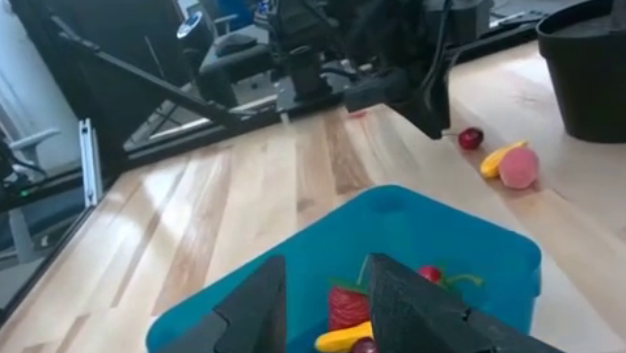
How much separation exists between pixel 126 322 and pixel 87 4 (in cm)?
377.7

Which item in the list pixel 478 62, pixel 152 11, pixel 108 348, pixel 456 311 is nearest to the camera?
pixel 456 311

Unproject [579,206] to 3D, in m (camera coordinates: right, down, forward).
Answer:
(0.196, 0.023, 0.324)

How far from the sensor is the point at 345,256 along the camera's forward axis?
29.1 cm

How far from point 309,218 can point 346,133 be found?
193 mm

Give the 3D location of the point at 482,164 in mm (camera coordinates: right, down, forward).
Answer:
(150, -10, 389)

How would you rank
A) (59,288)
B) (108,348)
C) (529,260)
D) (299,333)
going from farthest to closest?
(59,288), (108,348), (299,333), (529,260)

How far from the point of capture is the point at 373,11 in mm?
402

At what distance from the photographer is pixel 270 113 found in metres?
0.700

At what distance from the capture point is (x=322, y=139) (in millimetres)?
587

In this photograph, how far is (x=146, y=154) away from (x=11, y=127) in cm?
354.8

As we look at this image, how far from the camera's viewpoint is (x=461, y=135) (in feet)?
1.473

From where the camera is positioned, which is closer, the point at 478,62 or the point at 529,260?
the point at 529,260

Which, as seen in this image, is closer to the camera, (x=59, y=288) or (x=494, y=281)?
(x=494, y=281)

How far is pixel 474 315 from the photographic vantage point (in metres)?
0.071

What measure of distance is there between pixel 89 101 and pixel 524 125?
620 mm

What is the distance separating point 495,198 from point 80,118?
0.631 m

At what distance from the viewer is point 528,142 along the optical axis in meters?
0.423

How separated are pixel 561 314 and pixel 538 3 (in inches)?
157.83

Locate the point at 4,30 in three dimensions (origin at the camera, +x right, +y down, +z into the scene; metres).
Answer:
(-2.461, -1.161, 3.266)

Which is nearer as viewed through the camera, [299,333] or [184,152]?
[299,333]

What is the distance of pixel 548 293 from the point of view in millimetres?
266

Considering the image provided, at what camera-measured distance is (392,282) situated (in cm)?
8.6
